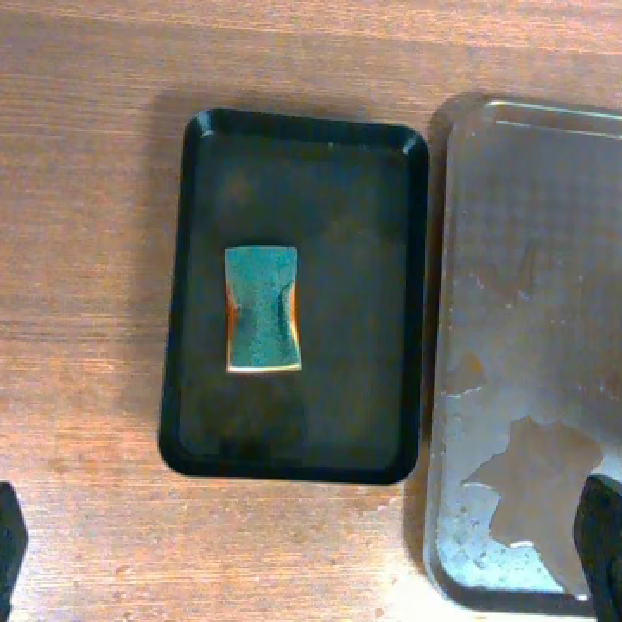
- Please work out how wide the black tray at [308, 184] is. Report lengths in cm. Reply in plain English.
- It's about 19.9 centimetres across.
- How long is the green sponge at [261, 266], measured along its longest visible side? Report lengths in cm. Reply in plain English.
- Approximately 9.5 centimetres.
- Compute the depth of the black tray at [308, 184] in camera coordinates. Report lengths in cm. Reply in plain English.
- Looks like 46.2 centimetres.
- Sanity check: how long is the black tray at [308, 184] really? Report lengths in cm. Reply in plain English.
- It measures roughly 28.1 centimetres.
